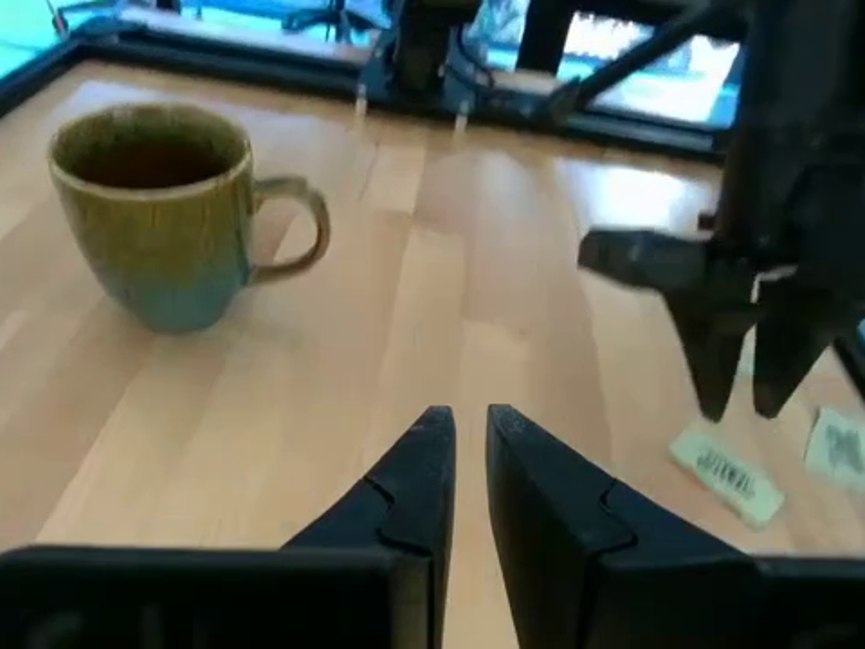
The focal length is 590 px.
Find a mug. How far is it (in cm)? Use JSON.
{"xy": [164, 195], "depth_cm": 27.7}
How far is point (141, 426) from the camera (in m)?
0.31
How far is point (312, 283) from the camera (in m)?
0.41
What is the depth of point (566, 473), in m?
0.08
